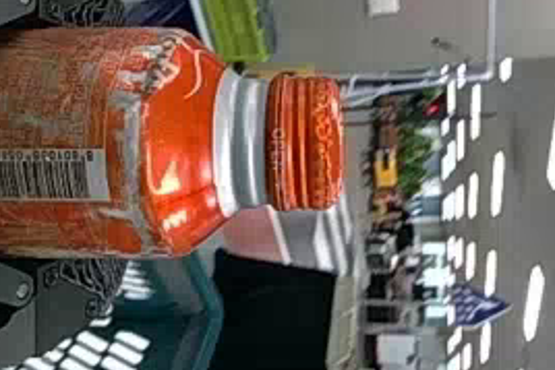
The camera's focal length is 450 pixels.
Quick check: the orange cap at (305,116) wider than 9.4 mm?
[A] Yes
[B] No
=> A
Find the distance between the orange cap at (305,116) and the camera.
[A] 258 mm
[B] 532 mm
[C] 125 mm
[D] 1095 mm
=> C
how long is the orange cap at (305,116)
[A] 78 mm
[B] 165 mm
[C] 37 mm
=> C
Say the depth of the orange bottle at (106,143).
[A] 198 mm
[B] 358 mm
[C] 109 mm
=> C
Measure the orange bottle at (106,143) to the orange cap at (305,116), straight line.
[A] 52 mm
[B] 110 mm
=> A
